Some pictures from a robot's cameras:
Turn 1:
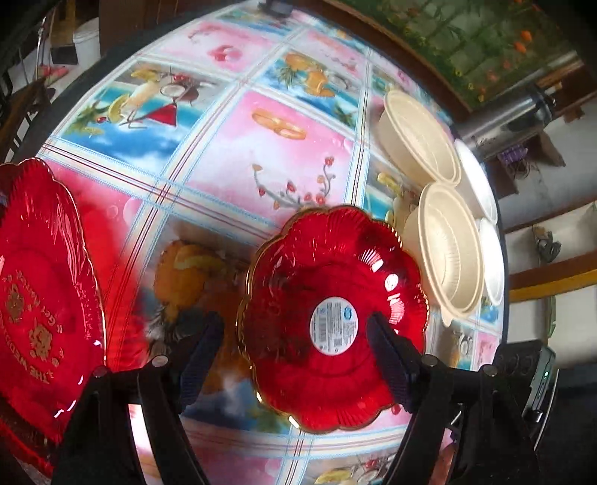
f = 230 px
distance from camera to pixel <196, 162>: 149 mm
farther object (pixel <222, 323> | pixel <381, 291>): pixel <381, 291>
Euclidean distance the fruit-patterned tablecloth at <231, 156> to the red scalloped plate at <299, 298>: 116 mm
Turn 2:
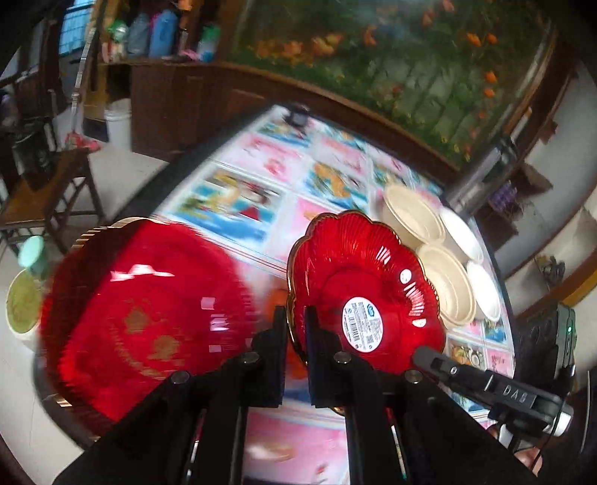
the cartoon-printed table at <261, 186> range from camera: 337 mm
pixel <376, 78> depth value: 994 mm
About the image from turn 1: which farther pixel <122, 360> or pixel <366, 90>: pixel <366, 90>
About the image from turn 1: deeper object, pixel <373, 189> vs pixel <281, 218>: pixel <373, 189>
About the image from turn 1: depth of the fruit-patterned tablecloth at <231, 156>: 162 mm
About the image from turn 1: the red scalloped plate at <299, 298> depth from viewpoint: 152 mm
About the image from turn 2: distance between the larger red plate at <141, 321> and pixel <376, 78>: 1413 mm
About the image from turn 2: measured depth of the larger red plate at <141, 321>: 164 mm
